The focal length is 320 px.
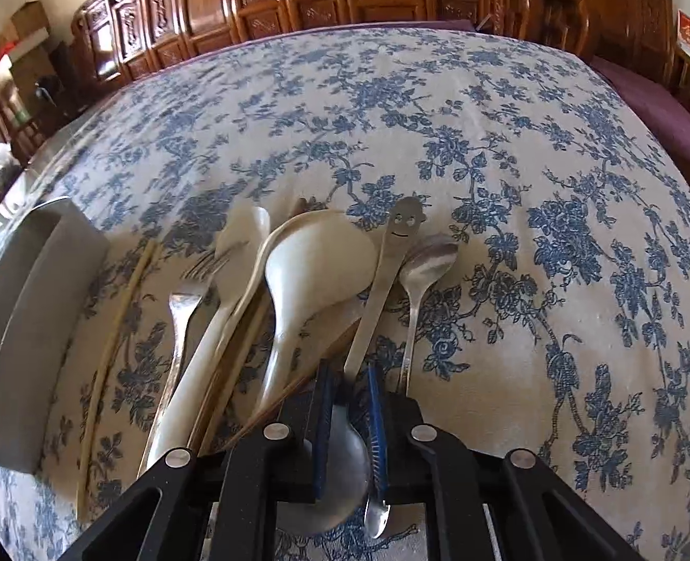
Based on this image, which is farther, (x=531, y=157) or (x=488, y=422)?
(x=531, y=157)

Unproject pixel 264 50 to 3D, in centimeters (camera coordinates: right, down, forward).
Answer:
(-13.5, -38.4, 42.0)

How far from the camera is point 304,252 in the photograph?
0.136m

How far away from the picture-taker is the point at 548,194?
170 millimetres

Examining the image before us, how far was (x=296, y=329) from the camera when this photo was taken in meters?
0.131

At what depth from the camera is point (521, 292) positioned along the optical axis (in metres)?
0.137

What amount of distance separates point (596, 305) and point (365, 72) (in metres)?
0.313

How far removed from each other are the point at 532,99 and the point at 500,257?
219 mm

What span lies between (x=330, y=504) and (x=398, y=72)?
0.366 metres

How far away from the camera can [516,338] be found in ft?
0.414

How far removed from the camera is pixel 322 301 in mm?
136

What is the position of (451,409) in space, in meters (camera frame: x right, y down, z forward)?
(0.043, 0.051, 0.116)

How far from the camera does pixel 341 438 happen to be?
0.108m

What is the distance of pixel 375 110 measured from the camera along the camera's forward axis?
0.241 m

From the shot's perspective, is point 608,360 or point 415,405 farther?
point 608,360

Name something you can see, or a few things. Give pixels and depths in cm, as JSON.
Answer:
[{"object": "small metal spoon", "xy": [426, 264], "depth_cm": 14.5}, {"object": "white ladle-shaped spoon", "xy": [312, 264], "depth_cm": 13.4}, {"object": "smiley-faced metal spoon", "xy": [380, 295], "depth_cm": 14.0}, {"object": "metal fork", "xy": [181, 301], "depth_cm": 14.4}]

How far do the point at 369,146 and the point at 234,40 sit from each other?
1234 millimetres

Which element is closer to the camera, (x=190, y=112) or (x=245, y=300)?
(x=245, y=300)
